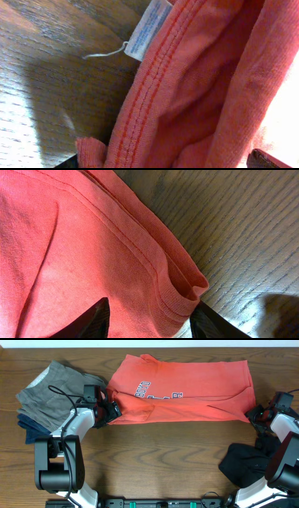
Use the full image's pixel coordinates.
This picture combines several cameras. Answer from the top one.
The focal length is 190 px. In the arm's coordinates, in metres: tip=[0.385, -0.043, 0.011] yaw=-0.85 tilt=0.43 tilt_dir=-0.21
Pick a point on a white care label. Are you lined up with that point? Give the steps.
White care label: at (149, 27)
Where the gripper would land: (164, 153)
Error right in the image ≈ -0.004 m
Error up in the image ≈ 0.066 m
Image right, in the arm's axes = (cos(yaw), sin(yaw)) = (cos(-0.85), sin(-0.85)) = (0.660, -0.751)
Image up, in the arm's axes = (-sin(yaw), cos(yaw)) = (0.751, 0.660)
Move = error right · image right + error up · image up = -0.004 · (0.660, -0.751) + 0.066 · (0.751, 0.660) = (0.047, 0.047) m
Target = tip + move = (0.385, -0.043) + (0.047, 0.047) = (0.432, 0.004) m
Distance to move = √(0.047² + 0.047²) = 0.066 m
Lined up (within 0.02 m)? 0.066 ≥ 0.02, so no
